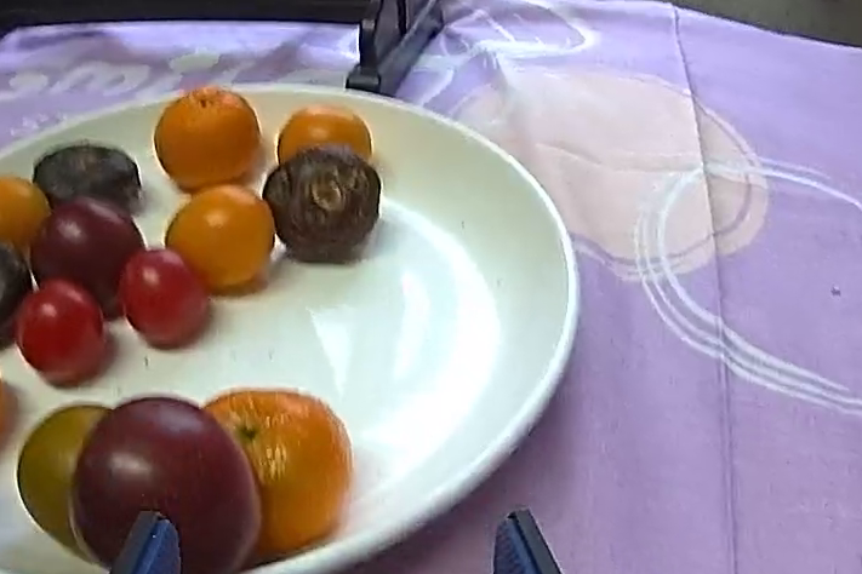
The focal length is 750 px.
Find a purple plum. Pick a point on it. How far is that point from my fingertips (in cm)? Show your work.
Where the fingertips would meet: at (344, 546), depth ≈ 12.9 cm
Purple plum: at (166, 488), depth ≈ 13.2 cm
Forward = object depth - fingertip depth = 13.2 - 12.9 = 0.3 cm
Right of the fingertips ≈ -3.2 cm
Down from the fingertips ≈ -1.0 cm
Total distance = √(forward² + right² + down²) = √(0.3² + (-3.2)² + (-1.0)²) = 3.4 cm
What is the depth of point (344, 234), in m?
0.263
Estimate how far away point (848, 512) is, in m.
0.178
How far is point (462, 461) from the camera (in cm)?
17.3
